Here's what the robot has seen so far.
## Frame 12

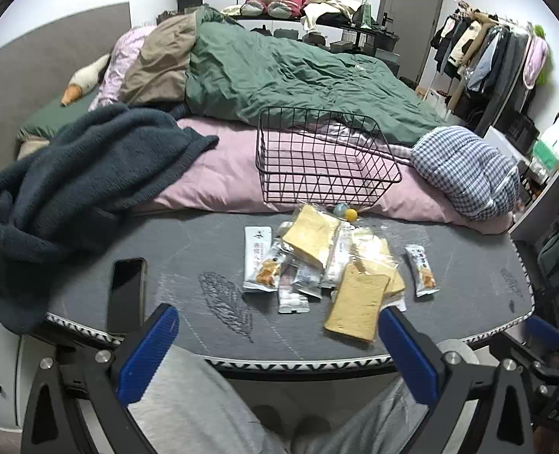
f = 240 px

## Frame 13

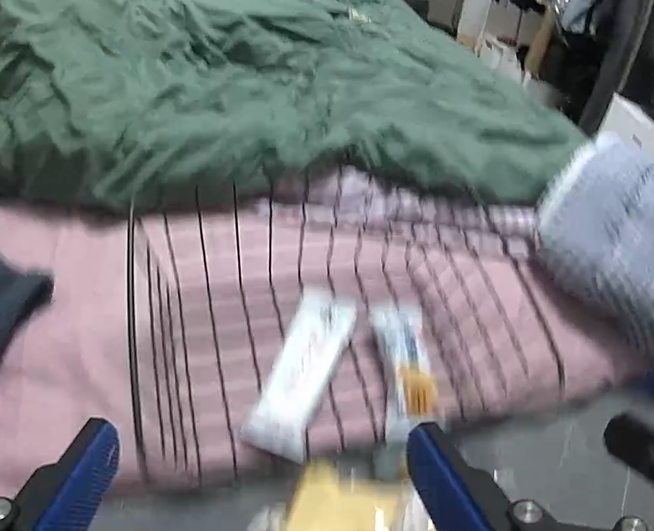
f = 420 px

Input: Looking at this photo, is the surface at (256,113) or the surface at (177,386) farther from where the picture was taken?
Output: the surface at (256,113)
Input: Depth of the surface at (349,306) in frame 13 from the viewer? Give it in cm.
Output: 37.7 cm
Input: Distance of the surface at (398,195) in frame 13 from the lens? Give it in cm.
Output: 47.4 cm
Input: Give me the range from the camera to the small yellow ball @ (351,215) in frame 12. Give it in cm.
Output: 46.1 cm
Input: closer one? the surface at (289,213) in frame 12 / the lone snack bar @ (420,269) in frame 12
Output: the lone snack bar @ (420,269) in frame 12
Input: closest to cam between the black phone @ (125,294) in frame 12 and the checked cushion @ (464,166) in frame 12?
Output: the black phone
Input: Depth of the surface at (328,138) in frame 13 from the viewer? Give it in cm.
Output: 48.0 cm
